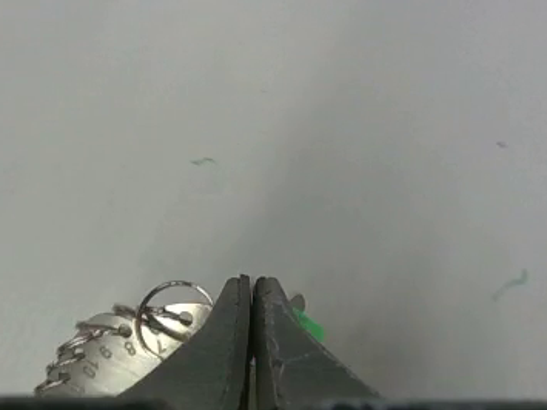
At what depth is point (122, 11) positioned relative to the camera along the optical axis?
29.3 cm

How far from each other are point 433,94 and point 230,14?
10.2 cm

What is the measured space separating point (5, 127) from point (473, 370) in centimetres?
23.2

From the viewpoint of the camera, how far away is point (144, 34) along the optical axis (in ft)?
0.943

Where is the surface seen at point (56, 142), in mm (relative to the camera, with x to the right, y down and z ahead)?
(-100, -29, 276)

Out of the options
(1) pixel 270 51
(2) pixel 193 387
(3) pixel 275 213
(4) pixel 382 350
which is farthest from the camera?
(1) pixel 270 51

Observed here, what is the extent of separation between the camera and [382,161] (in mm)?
253

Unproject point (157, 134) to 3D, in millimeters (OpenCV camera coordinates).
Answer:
(-52, -31, 271)

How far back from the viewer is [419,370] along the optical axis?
0.227 m

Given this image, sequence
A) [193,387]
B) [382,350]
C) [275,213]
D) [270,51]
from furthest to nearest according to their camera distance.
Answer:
[270,51] > [275,213] > [382,350] > [193,387]

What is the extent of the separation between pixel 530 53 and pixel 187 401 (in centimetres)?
23.7

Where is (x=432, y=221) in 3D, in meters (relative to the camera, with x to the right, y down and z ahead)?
(0.064, 0.007, 0.243)

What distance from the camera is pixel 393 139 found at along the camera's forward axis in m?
0.256

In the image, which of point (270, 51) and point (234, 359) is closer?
point (234, 359)

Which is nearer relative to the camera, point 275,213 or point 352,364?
point 352,364

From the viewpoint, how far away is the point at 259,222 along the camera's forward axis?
0.827 ft

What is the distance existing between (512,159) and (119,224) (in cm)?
16.7

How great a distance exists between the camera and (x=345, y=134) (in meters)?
0.259

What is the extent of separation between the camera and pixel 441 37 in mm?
267

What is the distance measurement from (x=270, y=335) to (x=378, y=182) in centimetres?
15.7

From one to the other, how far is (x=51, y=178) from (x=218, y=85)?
8.6cm

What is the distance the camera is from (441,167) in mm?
250

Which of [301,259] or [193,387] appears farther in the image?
[301,259]
